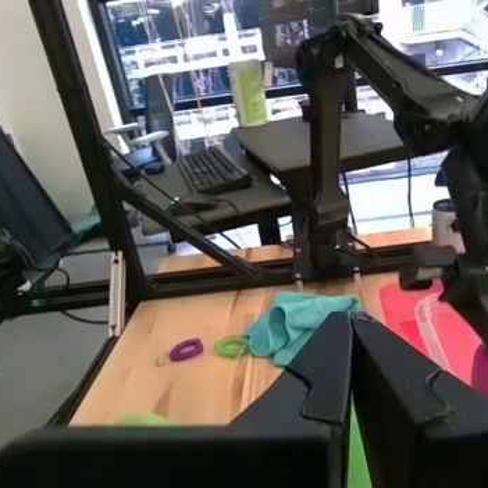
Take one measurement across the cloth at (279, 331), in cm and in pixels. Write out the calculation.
Physical size ≈ 14.6 cm
Edge pixels: (252, 352), (326, 296)
Size in the image = √((326 - 252)² + (352 - 296)²) = 93 px
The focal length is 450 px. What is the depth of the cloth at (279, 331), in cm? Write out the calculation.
Distance = focal length × physical size / size in the image = 450 × 14.6 / 93 = 70.6 cm
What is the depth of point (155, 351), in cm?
71.1
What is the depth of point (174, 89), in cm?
351.0
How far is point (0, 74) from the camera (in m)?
3.01
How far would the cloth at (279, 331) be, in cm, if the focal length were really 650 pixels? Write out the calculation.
Distance = focal length × physical size / size in the image = 650 × 14.6 / 93 = 102.0 cm
